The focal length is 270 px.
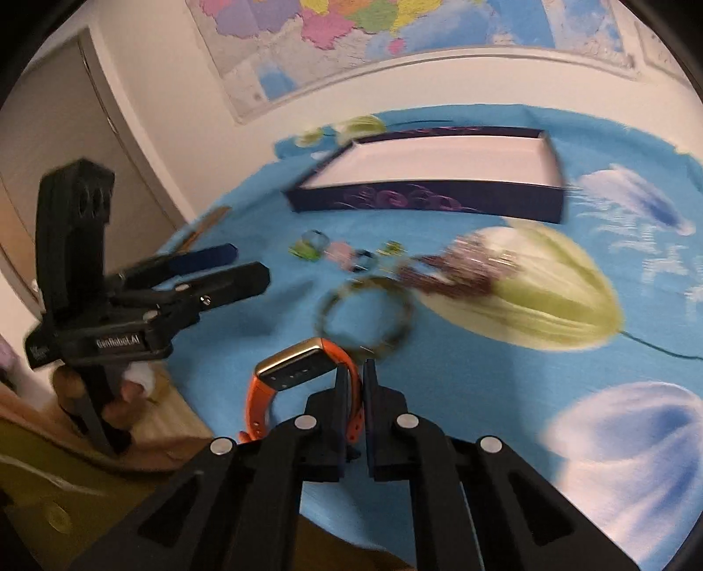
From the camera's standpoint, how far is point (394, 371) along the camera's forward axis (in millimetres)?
136

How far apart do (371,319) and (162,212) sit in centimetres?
140.3

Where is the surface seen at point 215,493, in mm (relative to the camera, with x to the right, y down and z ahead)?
(-32, 44, 45)

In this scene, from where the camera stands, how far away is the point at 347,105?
44.8cm

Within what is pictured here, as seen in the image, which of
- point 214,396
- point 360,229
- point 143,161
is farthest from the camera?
point 143,161

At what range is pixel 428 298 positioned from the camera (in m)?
0.16

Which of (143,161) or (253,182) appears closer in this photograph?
(253,182)

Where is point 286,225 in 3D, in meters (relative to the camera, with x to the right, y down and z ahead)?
(-0.077, -0.091, 0.298)

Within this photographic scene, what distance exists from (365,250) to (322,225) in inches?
3.00

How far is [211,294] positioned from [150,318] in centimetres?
3.4

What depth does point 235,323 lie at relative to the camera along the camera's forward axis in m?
0.21

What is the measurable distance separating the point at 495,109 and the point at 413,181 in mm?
298

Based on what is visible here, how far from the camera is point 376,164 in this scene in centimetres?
33.7

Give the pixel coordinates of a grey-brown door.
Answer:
(66, 123)

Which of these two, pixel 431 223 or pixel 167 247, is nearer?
pixel 431 223

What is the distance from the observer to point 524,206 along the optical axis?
17.1 centimetres

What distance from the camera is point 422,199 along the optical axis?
219 mm

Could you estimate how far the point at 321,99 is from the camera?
45.8 centimetres
